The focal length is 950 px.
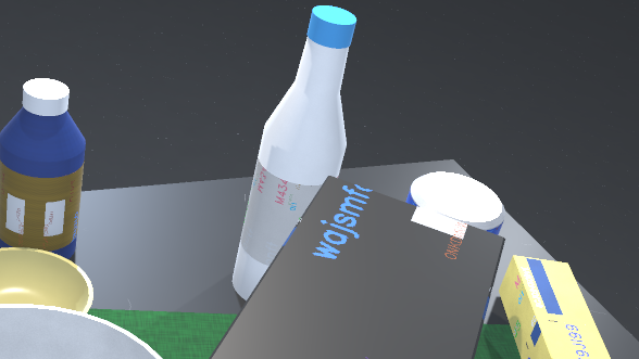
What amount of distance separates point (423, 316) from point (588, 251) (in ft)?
7.44

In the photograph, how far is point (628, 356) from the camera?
2.523ft

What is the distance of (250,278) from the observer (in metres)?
0.71

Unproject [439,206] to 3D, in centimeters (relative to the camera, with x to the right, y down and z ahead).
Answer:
(8.7, 2.0, 68.5)

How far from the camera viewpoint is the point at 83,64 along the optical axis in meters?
2.67

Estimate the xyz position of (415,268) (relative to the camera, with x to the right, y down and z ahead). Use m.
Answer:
(0.028, 0.026, 0.275)

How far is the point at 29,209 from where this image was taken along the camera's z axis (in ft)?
2.23

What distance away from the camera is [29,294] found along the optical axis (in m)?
0.67

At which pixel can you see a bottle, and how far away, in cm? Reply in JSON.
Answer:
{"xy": [40, 172], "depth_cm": 66.3}

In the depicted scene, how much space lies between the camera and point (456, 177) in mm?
728

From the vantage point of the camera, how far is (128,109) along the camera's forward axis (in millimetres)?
2522

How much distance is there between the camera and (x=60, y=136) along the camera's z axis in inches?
26.14
